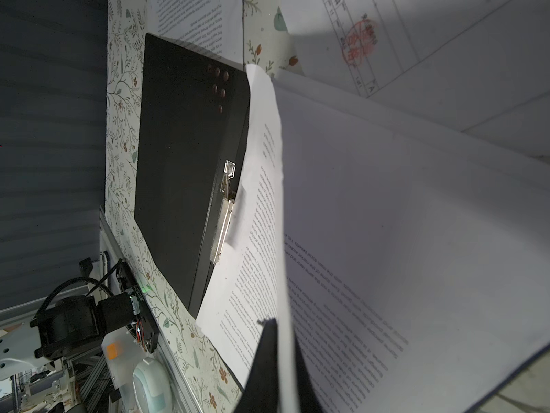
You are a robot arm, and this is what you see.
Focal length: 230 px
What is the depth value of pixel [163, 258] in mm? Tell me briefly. 378 millimetres.
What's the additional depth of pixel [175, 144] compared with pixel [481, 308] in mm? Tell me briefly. Roughly 191 millimetres farther from the camera.
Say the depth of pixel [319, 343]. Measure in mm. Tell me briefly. Looks like 189 millimetres.
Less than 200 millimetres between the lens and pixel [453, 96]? Yes
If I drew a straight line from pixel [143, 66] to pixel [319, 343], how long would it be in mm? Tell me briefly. 418 millimetres
